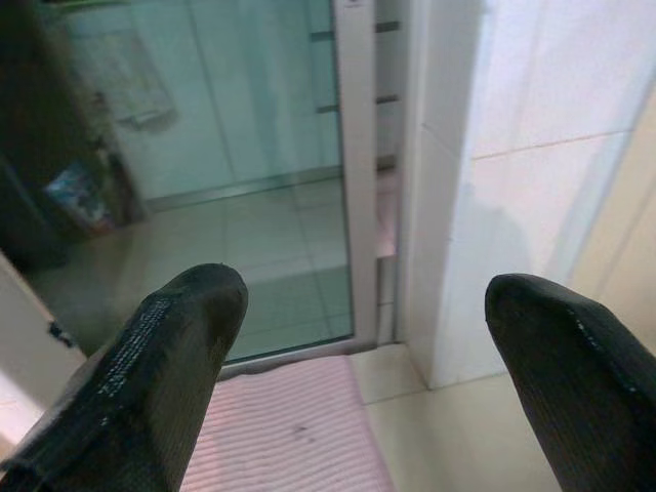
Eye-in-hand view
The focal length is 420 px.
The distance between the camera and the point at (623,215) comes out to 54 centimetres.
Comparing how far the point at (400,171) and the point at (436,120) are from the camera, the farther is the point at (400,171).
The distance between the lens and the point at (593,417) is 7 centimetres.
